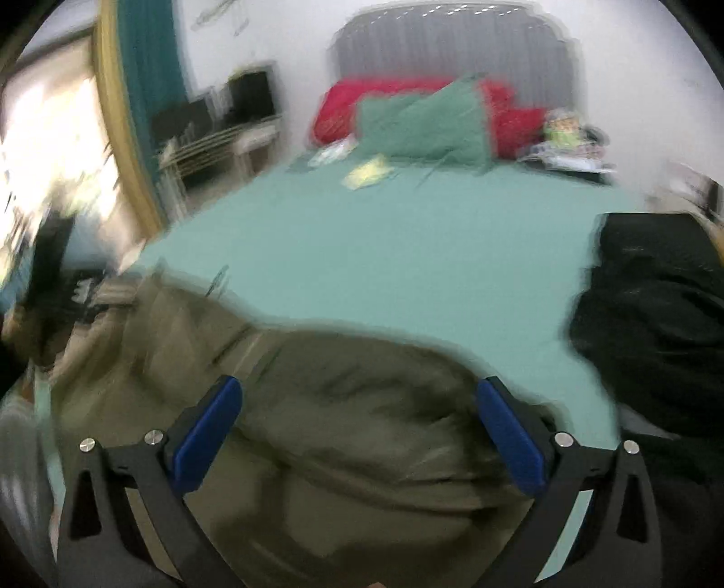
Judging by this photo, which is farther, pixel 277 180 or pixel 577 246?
pixel 277 180

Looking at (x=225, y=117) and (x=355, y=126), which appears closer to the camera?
(x=355, y=126)

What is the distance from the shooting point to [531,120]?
76.7 cm

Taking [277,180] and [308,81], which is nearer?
[277,180]

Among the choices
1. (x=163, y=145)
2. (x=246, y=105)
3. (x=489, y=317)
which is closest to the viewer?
(x=489, y=317)

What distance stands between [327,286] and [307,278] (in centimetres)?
4.4

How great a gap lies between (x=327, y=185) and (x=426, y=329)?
680mm

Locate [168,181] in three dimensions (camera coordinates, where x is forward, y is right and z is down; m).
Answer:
(1.272, -1.166, -0.719)

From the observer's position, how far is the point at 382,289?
392 millimetres

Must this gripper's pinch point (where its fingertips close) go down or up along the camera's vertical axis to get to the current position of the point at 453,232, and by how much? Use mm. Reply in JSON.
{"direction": "up", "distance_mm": 166}

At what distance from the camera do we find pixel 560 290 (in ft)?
1.11

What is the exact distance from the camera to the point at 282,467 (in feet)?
0.65

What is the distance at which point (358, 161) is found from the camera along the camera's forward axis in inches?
42.88

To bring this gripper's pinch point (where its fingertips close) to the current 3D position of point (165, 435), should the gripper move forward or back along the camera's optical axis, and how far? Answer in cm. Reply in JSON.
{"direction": "back", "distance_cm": 6.2}

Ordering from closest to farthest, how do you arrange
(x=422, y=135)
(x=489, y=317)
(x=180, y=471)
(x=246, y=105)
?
(x=180, y=471), (x=489, y=317), (x=422, y=135), (x=246, y=105)

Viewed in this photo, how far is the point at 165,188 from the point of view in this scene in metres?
1.28

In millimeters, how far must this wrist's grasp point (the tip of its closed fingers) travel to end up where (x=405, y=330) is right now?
203

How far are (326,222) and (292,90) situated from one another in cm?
167.5

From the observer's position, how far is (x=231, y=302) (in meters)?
0.42

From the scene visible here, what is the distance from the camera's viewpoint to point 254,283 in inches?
17.63

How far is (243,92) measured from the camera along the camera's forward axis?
141.9 centimetres

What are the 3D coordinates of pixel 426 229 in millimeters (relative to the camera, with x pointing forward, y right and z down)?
(521, 123, -137)

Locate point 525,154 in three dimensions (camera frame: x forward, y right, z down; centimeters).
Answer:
(83.2, 62.6, -56.0)

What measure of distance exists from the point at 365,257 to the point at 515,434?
406 millimetres

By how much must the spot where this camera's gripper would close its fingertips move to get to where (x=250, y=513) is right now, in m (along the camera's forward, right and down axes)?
(0.036, -0.093, 0.137)

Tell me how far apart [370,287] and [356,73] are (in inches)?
64.76

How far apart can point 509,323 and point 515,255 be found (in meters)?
0.17
